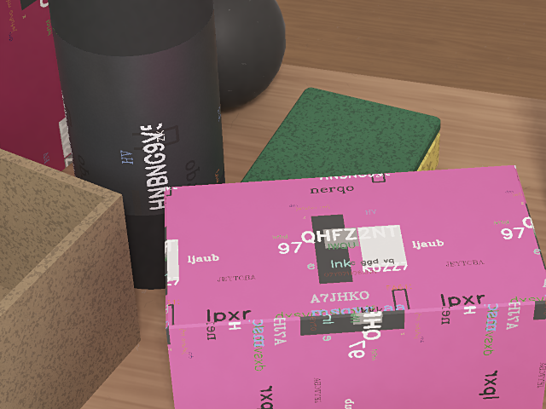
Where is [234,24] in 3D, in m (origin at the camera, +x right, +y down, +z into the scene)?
(-0.017, -0.078, 0.635)

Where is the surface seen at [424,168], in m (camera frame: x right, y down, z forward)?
(0.064, -0.015, 0.621)

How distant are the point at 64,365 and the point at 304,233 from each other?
10.0 cm

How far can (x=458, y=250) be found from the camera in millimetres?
497

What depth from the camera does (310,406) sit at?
504 millimetres

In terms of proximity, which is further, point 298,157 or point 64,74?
point 298,157

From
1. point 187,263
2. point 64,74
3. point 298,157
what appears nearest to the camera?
point 187,263

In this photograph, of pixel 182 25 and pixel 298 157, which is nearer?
pixel 182 25

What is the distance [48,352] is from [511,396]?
162mm

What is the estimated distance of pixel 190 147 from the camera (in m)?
0.552

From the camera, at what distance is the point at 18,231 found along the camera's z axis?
1.841 ft

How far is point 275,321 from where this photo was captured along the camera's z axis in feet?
1.559

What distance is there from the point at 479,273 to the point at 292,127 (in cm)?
16.1

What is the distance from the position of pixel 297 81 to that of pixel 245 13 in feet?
0.222

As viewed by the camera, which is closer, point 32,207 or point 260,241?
point 260,241

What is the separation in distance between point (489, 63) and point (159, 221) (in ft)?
4.765

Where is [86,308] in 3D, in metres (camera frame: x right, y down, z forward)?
(-0.067, 0.037, 0.524)

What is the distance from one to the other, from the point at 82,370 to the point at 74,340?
0.017 meters

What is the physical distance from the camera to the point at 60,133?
638mm

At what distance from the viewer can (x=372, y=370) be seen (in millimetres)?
493

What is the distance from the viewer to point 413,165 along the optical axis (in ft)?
1.985

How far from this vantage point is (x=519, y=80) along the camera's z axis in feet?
6.353

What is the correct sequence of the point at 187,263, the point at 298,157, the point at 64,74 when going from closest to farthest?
the point at 187,263
the point at 64,74
the point at 298,157
